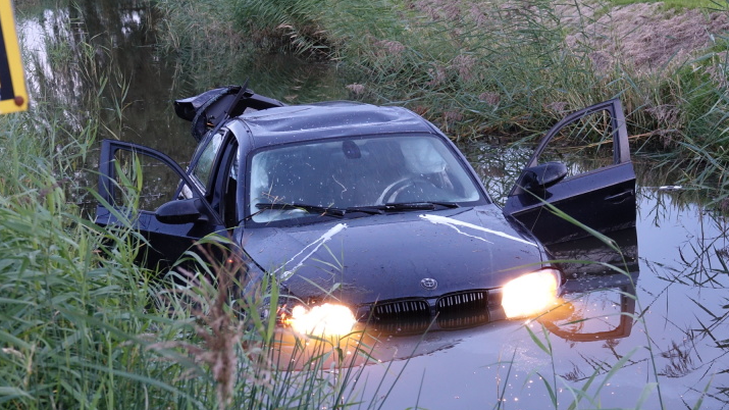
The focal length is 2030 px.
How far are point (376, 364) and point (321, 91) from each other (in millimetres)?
24291

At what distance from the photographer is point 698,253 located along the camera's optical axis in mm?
14418

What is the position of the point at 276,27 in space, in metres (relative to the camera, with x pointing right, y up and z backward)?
(-1.83, 3.71, -42.40)

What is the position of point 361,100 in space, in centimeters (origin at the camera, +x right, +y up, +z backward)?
(-4, 150, -2916)

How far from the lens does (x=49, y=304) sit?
19.7 ft

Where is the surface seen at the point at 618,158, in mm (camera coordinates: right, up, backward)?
(1612, 295, -12892)

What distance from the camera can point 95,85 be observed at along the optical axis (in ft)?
112

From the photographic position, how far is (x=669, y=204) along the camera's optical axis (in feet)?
58.3

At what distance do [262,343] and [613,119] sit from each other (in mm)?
5804

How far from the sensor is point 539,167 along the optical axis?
12.0m

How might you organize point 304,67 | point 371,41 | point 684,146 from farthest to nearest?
point 304,67 → point 371,41 → point 684,146

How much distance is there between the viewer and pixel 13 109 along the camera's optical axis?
504 centimetres

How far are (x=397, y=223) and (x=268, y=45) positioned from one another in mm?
33831

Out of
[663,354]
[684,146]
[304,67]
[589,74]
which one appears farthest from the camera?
[304,67]

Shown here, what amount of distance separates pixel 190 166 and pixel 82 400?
32.7ft

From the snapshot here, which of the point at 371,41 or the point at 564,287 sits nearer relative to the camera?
the point at 564,287

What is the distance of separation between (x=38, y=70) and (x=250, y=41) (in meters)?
13.4

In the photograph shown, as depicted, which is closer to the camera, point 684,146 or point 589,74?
point 684,146

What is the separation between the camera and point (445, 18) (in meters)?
24.6

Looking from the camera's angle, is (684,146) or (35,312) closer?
(35,312)

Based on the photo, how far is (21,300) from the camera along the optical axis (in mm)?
5981

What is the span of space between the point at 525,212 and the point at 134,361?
19.4ft

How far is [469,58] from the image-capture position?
23.5 metres
